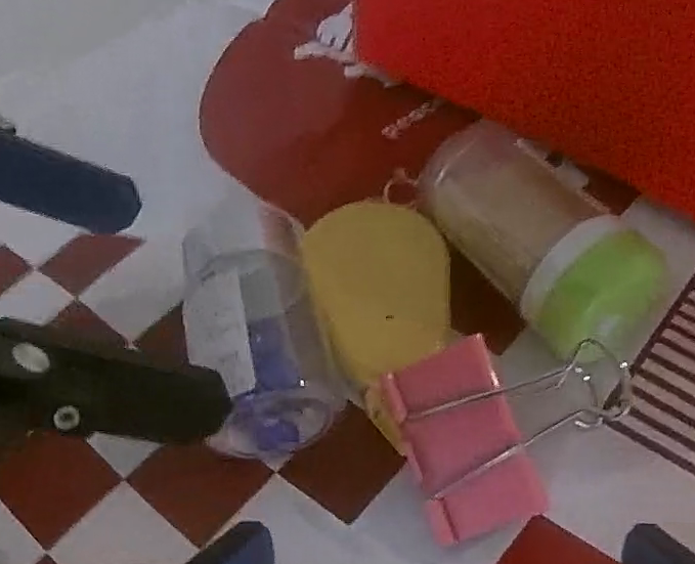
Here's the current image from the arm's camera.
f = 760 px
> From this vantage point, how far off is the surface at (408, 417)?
That's 7.8 inches.
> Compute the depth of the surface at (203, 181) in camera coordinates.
About 11.8 inches from the camera.
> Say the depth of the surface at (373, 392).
Approximately 8.6 inches.
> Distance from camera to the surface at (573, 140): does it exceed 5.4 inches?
yes
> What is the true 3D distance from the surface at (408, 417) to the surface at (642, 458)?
Roughly 2.9 inches in a straight line.
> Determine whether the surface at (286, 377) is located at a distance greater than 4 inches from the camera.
yes
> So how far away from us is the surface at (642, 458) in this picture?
Maybe 8.3 inches.
